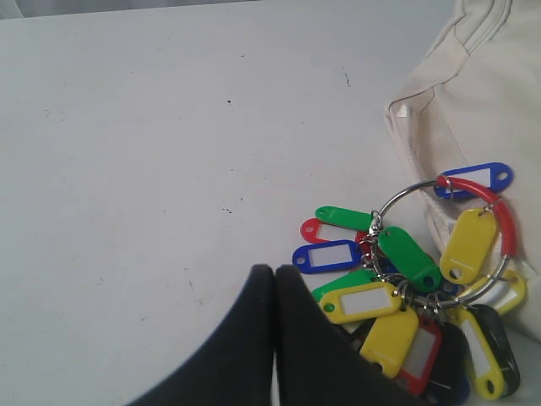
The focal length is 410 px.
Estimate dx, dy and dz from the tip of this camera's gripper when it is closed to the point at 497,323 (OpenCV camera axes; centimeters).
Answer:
(11.6, 4.0, 9.8)

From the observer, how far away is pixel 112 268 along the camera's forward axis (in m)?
0.29

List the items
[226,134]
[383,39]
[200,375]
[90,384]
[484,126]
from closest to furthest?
[200,375]
[90,384]
[484,126]
[226,134]
[383,39]

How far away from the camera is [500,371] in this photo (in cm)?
20.6

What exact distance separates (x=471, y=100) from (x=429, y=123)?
0.108ft

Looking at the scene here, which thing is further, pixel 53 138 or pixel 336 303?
pixel 53 138

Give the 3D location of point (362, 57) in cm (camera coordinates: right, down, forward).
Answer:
(10.8, -14.7, 48.4)

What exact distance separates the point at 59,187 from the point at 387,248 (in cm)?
26.9

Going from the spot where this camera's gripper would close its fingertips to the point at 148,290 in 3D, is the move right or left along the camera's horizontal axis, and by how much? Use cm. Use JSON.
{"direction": "left", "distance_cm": 8.1}

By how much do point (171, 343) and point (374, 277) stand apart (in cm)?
12.8

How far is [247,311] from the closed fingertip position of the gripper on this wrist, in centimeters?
3.2

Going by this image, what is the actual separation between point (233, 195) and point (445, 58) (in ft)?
0.73

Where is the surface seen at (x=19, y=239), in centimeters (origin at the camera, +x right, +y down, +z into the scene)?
(-18.5, 4.1, 31.3)

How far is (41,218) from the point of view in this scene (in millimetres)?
328

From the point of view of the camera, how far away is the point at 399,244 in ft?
0.87

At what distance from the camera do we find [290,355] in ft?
0.24

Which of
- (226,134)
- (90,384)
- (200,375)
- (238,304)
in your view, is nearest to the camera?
(200,375)

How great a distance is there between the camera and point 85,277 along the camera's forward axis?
0.29 m

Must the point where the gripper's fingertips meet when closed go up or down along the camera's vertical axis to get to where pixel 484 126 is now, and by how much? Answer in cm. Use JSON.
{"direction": "up", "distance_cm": 7.2}

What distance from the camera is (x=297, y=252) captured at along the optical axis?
11.08 inches

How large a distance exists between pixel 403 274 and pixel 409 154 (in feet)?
0.34

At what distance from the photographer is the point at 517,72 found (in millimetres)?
292

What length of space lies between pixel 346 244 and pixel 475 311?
0.278 ft

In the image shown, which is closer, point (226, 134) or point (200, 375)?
point (200, 375)

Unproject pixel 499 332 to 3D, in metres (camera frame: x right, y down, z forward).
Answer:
(0.117, 0.076, 0.214)

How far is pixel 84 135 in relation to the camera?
1.337 ft

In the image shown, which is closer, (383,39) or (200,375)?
(200,375)
